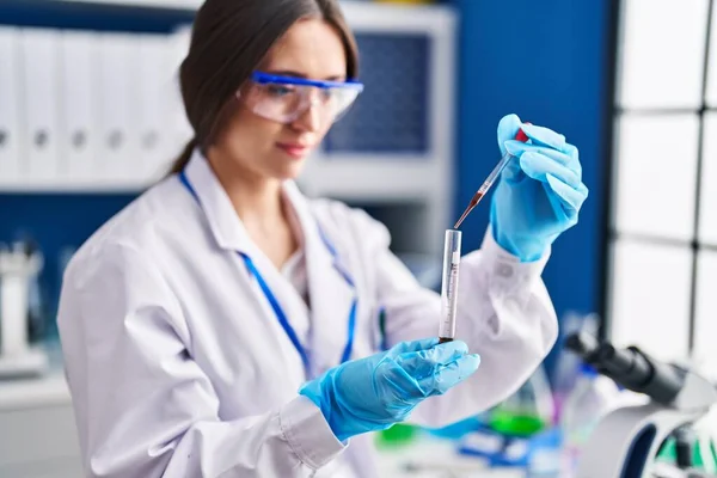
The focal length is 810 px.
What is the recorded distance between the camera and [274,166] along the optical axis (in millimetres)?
1253

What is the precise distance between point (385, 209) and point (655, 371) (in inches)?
72.8

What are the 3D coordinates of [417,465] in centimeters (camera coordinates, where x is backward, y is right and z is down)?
(-166, 12, 46)

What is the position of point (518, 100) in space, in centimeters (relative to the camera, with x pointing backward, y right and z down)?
(-247, 48, -42)

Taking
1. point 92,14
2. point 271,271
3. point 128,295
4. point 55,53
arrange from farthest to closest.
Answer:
1. point 92,14
2. point 55,53
3. point 271,271
4. point 128,295

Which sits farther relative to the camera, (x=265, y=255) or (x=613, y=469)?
(x=265, y=255)

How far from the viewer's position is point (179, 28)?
2438 mm

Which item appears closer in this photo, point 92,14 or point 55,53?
point 55,53

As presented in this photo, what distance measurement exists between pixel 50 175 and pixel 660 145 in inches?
65.4

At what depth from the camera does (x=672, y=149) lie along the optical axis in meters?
2.17

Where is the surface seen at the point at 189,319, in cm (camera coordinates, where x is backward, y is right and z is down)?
(-117, -24, 12)

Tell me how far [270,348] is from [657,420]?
57cm

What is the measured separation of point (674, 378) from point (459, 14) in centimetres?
183

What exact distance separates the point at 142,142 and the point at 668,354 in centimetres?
158

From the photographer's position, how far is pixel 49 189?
95.3 inches

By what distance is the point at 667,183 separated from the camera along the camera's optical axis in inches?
85.8

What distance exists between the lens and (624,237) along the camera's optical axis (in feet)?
7.31

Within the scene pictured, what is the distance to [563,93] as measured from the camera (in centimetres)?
230

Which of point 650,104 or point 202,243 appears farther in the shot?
point 650,104

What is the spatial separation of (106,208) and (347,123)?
0.84 metres

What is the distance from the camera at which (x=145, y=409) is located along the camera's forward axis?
107cm

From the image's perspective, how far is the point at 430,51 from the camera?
266 cm

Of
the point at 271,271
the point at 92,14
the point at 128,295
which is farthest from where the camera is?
the point at 92,14
